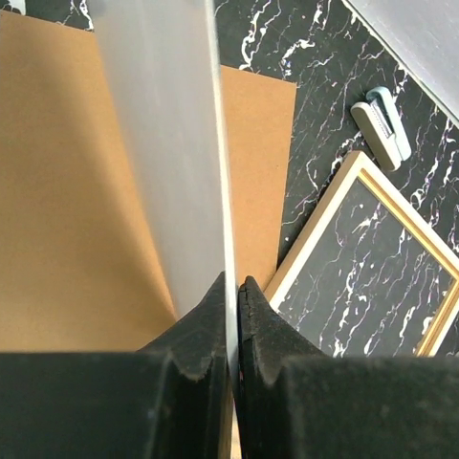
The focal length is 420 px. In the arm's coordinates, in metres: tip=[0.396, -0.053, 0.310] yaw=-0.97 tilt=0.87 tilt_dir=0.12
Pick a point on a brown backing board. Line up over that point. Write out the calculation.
Brown backing board: at (77, 289)
Where the gripper would land: (97, 216)
Error right in the picture ≈ -0.021 m
Error up in the picture ≈ -0.071 m
Picture right, in the arm's axes = (cos(yaw), sin(yaw)) = (cos(-0.97), sin(-0.97)) = (0.565, -0.825)
Picture up, in the arm's axes = (-sin(yaw), cos(yaw)) = (0.825, 0.565)
Move = error right * picture right + error up * picture up = -0.021 * (0.565, -0.825) + (-0.071) * (0.825, 0.565) = (-0.070, -0.023) m
Target = tip + move = (0.396, -0.053) + (-0.070, -0.023) = (0.326, -0.076) m
Distance to move = sqrt((-0.070)^2 + (-0.023)^2) = 0.074 m
Already lined up (within 0.02 m)? 0.074 >= 0.02, so no
